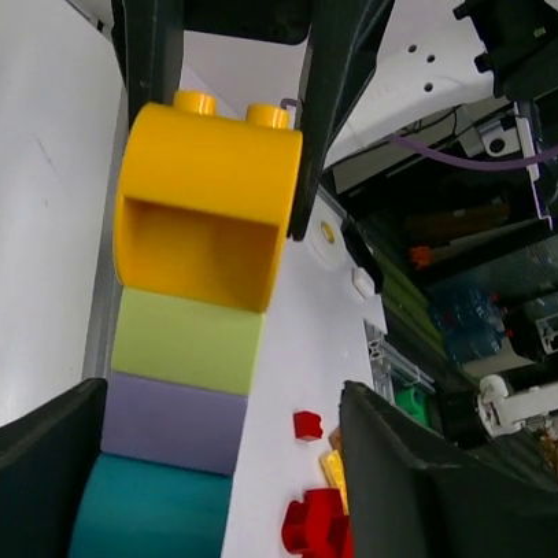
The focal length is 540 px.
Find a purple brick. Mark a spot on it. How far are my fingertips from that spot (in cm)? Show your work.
Where the fingertips would meet: at (215, 394), depth ~ 14.9 cm
Purple brick: at (156, 421), depth ~ 11.9 cm
Ahead = object depth - fingertip depth = 11.9 - 14.9 = -3.0 cm
Right of the fingertips ~ -1.2 cm
Down from the fingertips ~ 0.3 cm
Total distance = sqrt(ahead**2 + right**2 + down**2) = sqrt((-3.0)**2 + (-1.2)**2 + 0.3**2) = 3.2 cm
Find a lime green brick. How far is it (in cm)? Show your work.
Pixel: (172, 339)
Edges: (117, 328), (257, 356)
Apparent span = sqrt((257 - 117)**2 + (356 - 328)**2) = 143 px
Actual span ~ 3.1 cm
Distance from the camera = focal length * actual span / apparent span = 540 * 3.1 / 143 = 11.7 cm
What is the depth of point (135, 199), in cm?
10.0
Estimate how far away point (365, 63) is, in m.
0.168
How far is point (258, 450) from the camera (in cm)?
59.2
